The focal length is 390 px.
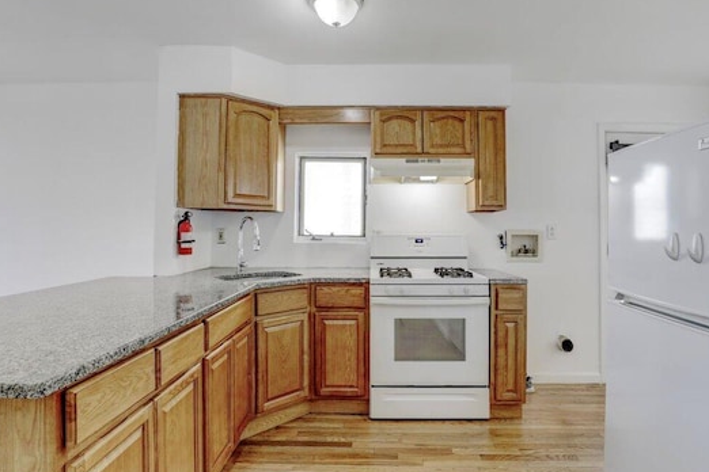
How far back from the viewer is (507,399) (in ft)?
8.03

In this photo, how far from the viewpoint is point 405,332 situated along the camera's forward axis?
247cm

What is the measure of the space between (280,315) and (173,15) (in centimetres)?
181

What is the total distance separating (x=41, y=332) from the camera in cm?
114

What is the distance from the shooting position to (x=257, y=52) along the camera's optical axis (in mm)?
2566

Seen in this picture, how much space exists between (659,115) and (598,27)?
1331 millimetres

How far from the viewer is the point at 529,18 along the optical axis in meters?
2.14

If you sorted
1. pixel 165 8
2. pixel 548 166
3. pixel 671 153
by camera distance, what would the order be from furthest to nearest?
pixel 548 166 > pixel 165 8 > pixel 671 153

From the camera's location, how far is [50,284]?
3.08m

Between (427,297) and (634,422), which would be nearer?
(634,422)

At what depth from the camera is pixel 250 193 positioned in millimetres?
2643

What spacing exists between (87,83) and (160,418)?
298 cm

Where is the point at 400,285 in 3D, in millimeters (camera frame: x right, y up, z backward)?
(288, -314, -2459)

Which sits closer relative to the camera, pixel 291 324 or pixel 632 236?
pixel 632 236

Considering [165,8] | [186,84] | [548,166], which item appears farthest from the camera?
[548,166]

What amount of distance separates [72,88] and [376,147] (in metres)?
2.50

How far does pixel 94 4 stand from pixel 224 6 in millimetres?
688

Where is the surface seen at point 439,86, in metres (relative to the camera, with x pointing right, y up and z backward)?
(0.60, 1.06, -2.74)

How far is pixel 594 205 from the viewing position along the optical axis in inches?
120

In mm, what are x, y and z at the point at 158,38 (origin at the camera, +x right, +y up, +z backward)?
(-1222, 1230, -2414)

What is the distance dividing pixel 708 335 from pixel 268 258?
2601mm

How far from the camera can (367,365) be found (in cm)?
249
